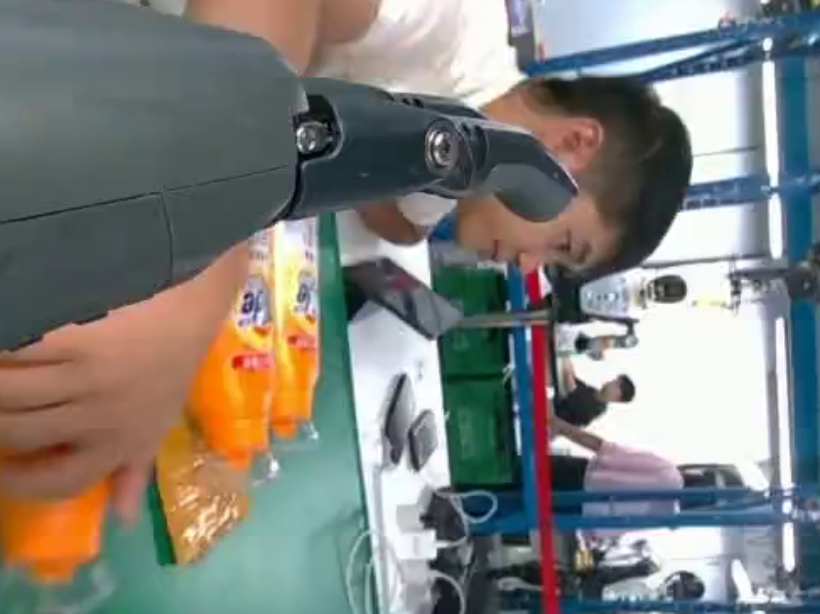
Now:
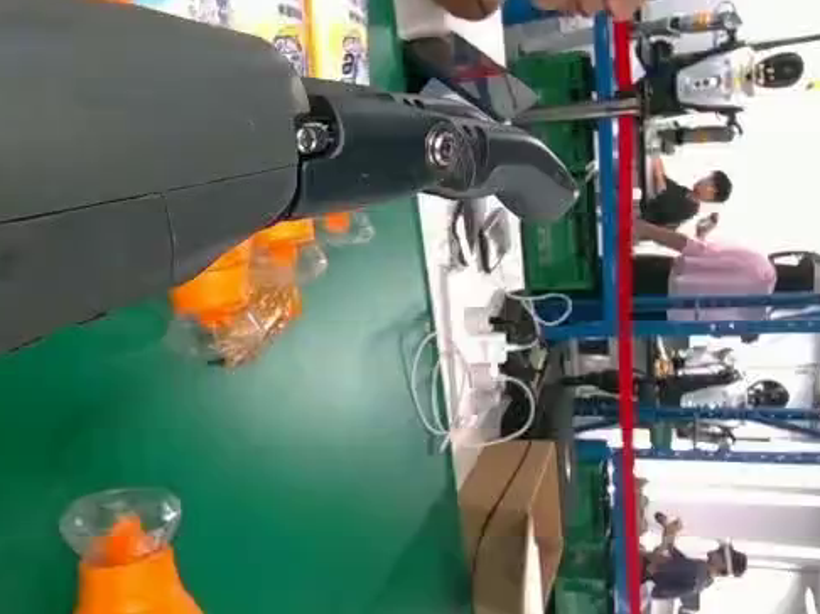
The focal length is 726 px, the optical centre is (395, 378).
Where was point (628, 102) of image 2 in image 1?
[538, 313]
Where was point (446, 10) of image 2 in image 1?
[382, 238]
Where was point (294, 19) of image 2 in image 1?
[262, 260]
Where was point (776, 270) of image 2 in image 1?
[683, 477]
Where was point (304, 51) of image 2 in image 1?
[266, 284]
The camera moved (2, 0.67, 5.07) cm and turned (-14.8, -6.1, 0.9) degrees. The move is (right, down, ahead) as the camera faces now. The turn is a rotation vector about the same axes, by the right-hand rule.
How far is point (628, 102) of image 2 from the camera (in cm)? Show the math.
Same point in image 1: (538, 313)
Lens distortion: small
With the camera's turn undone = (538, 313) rotated by (14.8, 6.1, -0.9) degrees = (629, 107)
Disparity in y = 107 - 102 = 5 px, too small to triangulate
Depth ~ 212.8 cm
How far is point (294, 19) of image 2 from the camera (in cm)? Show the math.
Same point in image 1: (262, 260)
Lens distortion: small
With the camera's turn undone = (262, 260) rotated by (14.8, 6.1, -0.9) degrees = (330, 59)
Disparity in y = 59 - 19 = 40 px
Pixels from centre = 59 - 378 = -319 px
Depth = (focal length * move down - pixels from centre * move ahead) / disparity = (726 * 0.67 - (-319) * 5.07) / 40 = (486.42 - (-1617.33)) / 40 = 2103.75 / 40 = 52.6 cm
